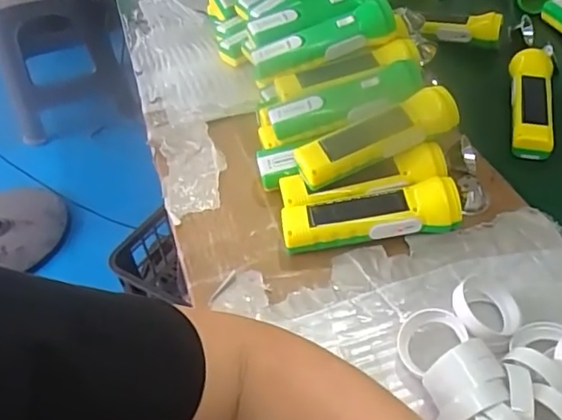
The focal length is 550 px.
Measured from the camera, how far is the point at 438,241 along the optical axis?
513 mm

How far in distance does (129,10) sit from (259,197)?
0.501 metres

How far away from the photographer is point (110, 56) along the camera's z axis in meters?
1.824

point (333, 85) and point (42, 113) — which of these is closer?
point (333, 85)

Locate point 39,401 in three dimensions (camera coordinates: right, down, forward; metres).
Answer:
(-0.085, 0.067, 0.208)

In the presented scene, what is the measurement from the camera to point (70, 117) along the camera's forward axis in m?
1.903

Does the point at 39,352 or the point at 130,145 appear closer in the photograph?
the point at 39,352

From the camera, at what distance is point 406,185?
514 millimetres

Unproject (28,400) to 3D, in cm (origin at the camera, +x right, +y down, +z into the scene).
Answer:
(-8.7, 6.6, 20.4)

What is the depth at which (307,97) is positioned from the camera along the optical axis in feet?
1.841

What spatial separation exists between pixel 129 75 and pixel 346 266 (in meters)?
1.544

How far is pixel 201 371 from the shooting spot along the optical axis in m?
0.284

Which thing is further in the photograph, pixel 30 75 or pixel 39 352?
pixel 30 75

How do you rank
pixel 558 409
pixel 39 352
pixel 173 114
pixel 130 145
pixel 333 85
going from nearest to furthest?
pixel 39 352, pixel 558 409, pixel 333 85, pixel 173 114, pixel 130 145

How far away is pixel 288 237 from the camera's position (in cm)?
50.2

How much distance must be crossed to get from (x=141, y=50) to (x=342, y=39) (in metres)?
0.345

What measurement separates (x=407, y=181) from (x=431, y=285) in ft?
0.337

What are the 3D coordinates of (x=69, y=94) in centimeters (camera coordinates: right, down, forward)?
(-71.0, -39.2, 189.6)

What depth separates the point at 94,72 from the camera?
6.126 ft

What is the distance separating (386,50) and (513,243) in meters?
0.253

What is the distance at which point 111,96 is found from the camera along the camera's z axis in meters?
1.842

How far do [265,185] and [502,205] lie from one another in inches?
9.45

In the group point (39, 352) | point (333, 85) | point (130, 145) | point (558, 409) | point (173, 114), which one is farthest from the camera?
point (130, 145)
